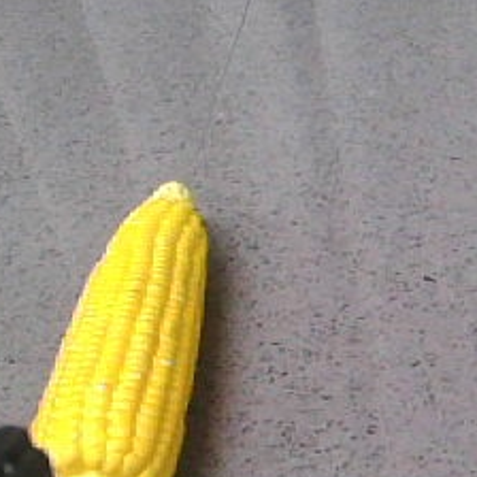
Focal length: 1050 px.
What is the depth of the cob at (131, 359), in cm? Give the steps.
True span ≈ 4.5 cm
Edges: (62, 346), (192, 372)
Apparent span = √((192 − 62)² + (372 − 346)²) = 133 px
Depth = focal length × true span / apparent span = 1050 × 4.5 / 133 = 35.5 cm
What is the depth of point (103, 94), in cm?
61.7
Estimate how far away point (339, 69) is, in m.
0.611
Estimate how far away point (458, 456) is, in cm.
36.3
